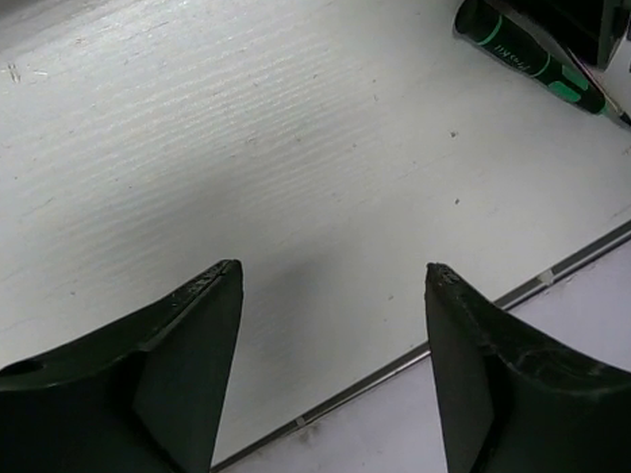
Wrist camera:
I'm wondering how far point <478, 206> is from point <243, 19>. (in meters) 0.15m
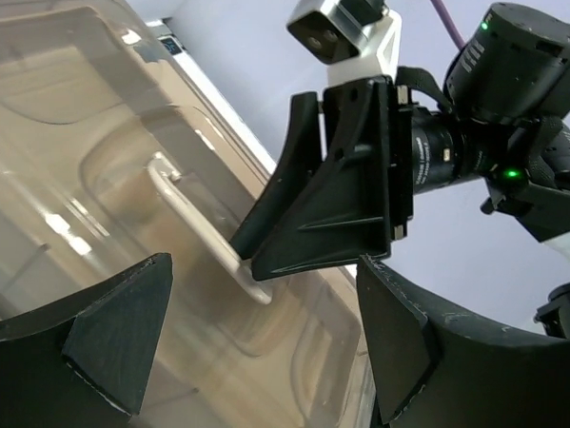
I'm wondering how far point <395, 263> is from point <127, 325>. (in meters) 0.83m
